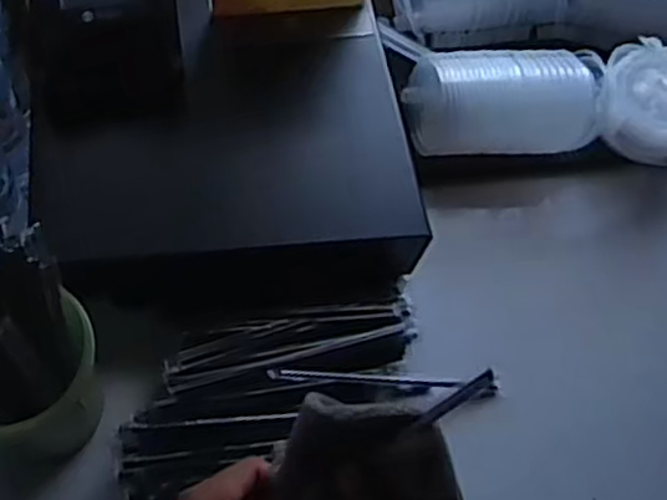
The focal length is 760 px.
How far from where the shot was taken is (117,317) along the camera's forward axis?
2.082 ft

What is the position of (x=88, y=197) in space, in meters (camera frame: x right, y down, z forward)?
(-0.212, -0.046, 0.632)

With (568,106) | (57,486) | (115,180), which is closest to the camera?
(57,486)

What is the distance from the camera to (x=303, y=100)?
2.367 feet

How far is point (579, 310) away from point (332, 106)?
0.275 meters

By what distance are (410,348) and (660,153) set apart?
1.008 ft

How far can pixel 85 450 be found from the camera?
603 millimetres

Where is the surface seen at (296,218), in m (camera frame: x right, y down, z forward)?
(-0.036, -0.028, 0.670)

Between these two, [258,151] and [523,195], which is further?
[523,195]

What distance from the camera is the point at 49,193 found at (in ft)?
2.022

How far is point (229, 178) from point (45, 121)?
17.5 cm

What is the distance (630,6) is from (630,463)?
0.435 meters

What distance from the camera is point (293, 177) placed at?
2.239 feet

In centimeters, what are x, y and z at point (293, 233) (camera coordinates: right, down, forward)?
(-3.9, -1.5, 66.8)

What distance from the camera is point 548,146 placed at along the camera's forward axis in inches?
29.86

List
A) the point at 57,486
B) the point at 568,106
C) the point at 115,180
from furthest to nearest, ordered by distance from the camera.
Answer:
the point at 568,106, the point at 115,180, the point at 57,486

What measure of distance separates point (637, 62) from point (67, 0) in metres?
0.521

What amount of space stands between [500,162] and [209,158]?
308 millimetres

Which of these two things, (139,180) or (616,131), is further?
(616,131)

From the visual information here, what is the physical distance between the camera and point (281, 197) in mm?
675

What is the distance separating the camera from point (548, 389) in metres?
0.694

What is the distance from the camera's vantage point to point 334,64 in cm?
74.1
